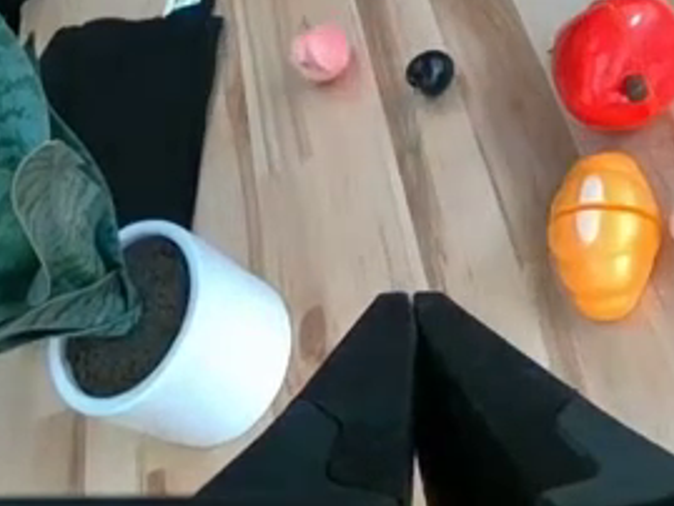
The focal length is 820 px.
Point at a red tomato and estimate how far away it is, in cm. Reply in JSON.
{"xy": [622, 48], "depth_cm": 34.3}
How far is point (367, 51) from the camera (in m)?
0.490
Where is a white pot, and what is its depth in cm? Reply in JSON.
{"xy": [201, 399], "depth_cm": 37.6}
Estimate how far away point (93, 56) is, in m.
0.594
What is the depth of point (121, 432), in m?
0.450
